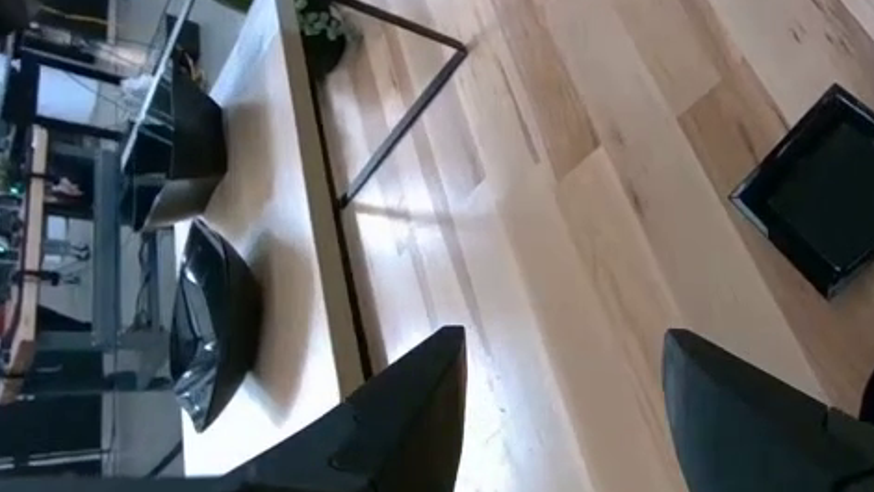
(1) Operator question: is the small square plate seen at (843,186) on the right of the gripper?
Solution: yes
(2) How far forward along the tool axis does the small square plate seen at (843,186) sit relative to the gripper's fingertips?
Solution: approx. 0.15 metres
